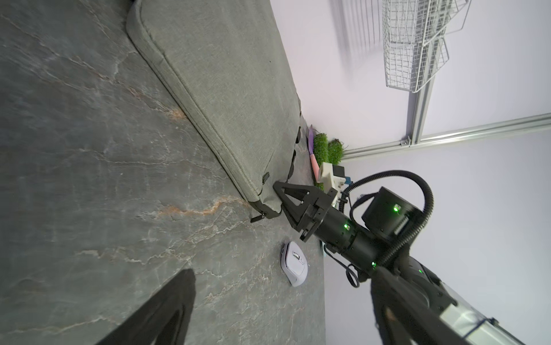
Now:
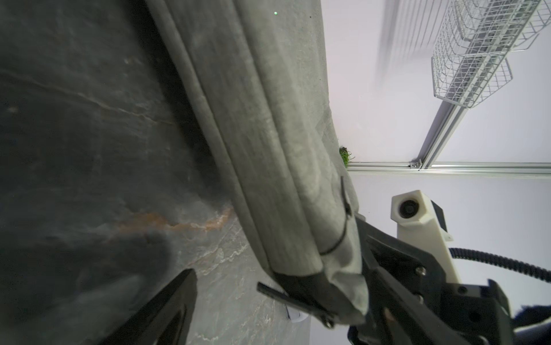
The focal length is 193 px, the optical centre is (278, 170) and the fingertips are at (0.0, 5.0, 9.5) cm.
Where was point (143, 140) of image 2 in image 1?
[163, 173]
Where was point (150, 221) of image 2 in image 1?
[172, 210]
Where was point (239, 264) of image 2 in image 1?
[231, 236]
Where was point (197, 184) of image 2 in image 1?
[194, 190]
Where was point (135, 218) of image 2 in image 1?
[165, 209]
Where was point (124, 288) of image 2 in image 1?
[166, 239]
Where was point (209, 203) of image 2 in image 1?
[203, 199]
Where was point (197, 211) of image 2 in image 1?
[196, 204]
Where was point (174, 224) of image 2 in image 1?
[184, 211]
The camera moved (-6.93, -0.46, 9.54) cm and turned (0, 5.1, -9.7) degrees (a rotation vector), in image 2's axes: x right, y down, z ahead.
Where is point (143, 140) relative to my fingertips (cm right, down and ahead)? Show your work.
In image 1: (163, 173)
Lens distortion: small
Corrected for the turn = (163, 173) rotated by (0, -5.1, 9.7) degrees = (140, 151)
Parallax in y = 151 - 140 = 11 px
Pixels from centre = 151 - 170 = -19 px
Depth = (focal length · move down - pixels from centre · move ahead) / parallax = (193 · (-0.46) - (-19) · 9.54) / 11 = (-88.78 - (-181.26)) / 11 = 92.48 / 11 = 8.4 cm
Right of the camera = (x - centre x) · depth / focal length = (143 - 278) · 8.4 / 193 = -5.9 cm
Down from the camera = (y - centre y) · depth / focal length = (140 - 170) · 8.4 / 193 = -1.3 cm
From the fingertips = (right, down, depth) - fingertips = (-5.9, -1.3, 8.4) - (0.0, 5.0, 9.5) = (-5.9, -6.3, -1.1) cm
If I closed now, would that point be between the fingertips? no
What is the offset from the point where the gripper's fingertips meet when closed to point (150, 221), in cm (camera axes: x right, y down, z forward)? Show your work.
In image 1: (172, 210)
Lens distortion: small
Corrected for the turn = (172, 210) rotated by (0, -5.1, 9.7) degrees = (143, 191)
Parallax in y = 191 - 221 = -30 px
Pixels from centre = 191 - 170 = 21 px
Depth = (focal length · move down - pixels from centre · move ahead) / parallax = (193 · (-0.46) - 21 · 9.54) / (-30) = (-88.78 - 200.34) / (-30) = -289.12 / (-30) = 9.6 cm
Right of the camera = (x - centre x) · depth / focal length = (150 - 278) · 9.6 / 193 = -6.4 cm
Down from the camera = (y - centre y) · depth / focal length = (221 - 170) · 9.6 / 193 = 2.5 cm
From the fingertips = (right, down, depth) - fingertips = (-6.4, 2.5, 9.6) - (0.0, 5.0, 9.5) = (-6.4, -2.5, 0.1) cm
If I closed now, would that point be between the fingertips? no
